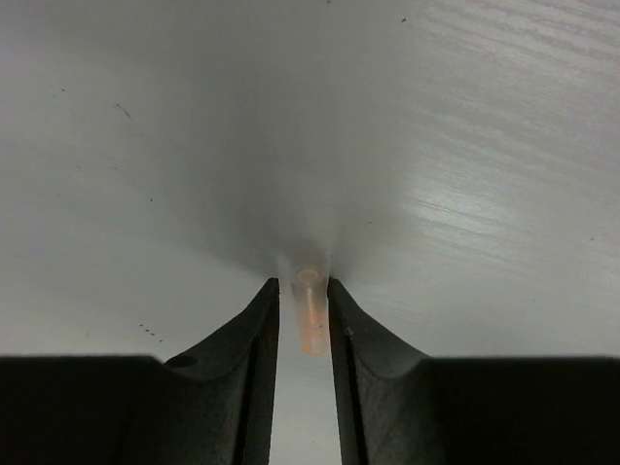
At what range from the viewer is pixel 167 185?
0.443 ft

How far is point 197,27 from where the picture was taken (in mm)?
107

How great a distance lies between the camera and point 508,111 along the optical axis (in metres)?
0.109

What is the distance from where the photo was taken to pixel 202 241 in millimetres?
147

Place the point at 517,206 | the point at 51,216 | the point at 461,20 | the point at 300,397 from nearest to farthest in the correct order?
1. the point at 461,20
2. the point at 517,206
3. the point at 51,216
4. the point at 300,397

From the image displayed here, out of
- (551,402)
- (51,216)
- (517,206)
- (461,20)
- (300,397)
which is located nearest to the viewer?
(551,402)

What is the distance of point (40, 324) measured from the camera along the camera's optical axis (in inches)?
7.34

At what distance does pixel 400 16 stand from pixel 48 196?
0.139m

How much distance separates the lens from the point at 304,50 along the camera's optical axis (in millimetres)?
107

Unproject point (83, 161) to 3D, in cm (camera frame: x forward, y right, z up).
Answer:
(13.4, -8.1, 2.5)

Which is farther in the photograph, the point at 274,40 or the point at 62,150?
the point at 62,150

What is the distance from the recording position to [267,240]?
0.143 meters

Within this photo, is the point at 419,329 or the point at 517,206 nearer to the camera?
the point at 517,206

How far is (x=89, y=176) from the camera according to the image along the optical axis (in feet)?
0.450

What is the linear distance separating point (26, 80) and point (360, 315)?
0.420 ft

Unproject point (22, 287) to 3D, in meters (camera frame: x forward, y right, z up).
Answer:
(0.173, -0.133, -0.025)

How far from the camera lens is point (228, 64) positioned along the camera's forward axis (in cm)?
11.1

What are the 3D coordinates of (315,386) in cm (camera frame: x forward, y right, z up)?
(18.6, 0.3, -7.6)

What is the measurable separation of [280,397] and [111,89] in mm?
157

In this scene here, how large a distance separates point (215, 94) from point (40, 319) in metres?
0.150

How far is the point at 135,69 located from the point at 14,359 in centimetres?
10.4

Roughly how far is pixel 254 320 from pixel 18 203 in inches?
4.56

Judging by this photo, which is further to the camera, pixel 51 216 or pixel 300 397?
pixel 300 397
